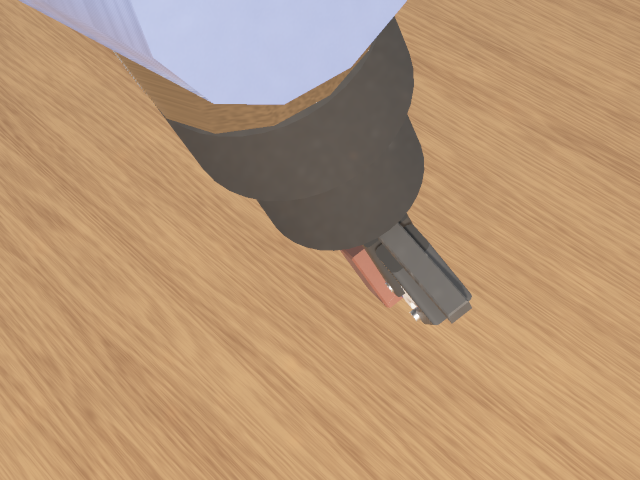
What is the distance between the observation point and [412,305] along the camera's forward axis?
0.429 meters

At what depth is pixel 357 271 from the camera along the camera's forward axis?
0.447 m

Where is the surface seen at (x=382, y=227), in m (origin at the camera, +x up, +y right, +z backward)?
(0.004, 0.020, -0.379)

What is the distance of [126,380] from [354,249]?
0.682 feet

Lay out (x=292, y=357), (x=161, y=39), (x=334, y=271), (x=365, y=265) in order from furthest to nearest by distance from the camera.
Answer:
(x=334, y=271), (x=292, y=357), (x=365, y=265), (x=161, y=39)

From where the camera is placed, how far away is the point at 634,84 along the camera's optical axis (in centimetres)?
80.5

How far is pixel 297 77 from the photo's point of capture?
0.859 feet

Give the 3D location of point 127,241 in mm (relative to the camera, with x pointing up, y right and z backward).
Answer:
(-1, -111, -689)

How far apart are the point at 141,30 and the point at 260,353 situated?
39.8 centimetres

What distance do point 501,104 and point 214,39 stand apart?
572 mm

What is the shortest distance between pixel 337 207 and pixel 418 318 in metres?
0.062

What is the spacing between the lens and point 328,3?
25.9cm

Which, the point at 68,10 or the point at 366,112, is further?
the point at 366,112

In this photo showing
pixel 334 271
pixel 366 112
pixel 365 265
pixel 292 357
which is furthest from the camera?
pixel 334 271

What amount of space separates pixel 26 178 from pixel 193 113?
462 mm

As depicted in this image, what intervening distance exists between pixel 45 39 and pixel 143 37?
0.693m

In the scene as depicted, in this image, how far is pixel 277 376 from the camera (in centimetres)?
59.6

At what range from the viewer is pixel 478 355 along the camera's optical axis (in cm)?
60.2

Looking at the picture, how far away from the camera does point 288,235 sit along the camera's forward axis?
15.29 inches

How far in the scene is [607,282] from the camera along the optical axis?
643 millimetres

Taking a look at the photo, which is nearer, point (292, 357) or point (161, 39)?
point (161, 39)

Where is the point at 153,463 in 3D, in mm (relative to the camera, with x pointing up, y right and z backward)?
(-104, -78, -554)

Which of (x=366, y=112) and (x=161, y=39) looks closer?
(x=161, y=39)
